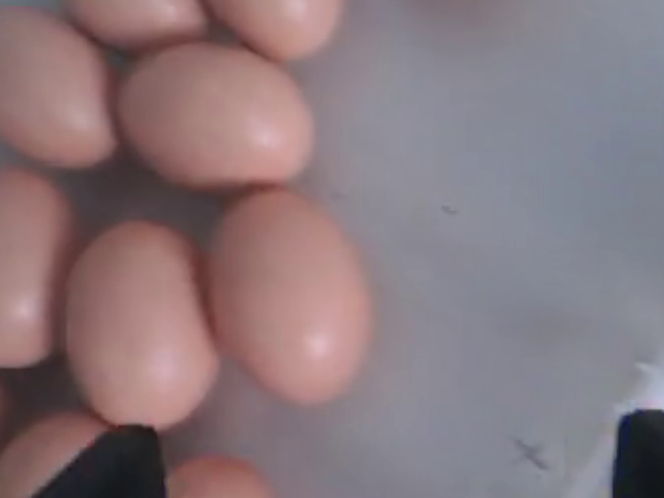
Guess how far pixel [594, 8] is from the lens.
About 28.7 centimeters.
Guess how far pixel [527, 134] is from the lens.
About 28.3 centimeters.
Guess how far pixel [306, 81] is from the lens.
About 30.5 centimeters.
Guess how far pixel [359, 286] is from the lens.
About 25.3 centimeters.
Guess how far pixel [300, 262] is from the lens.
About 24.7 centimeters.
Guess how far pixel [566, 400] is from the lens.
About 26.4 centimeters.
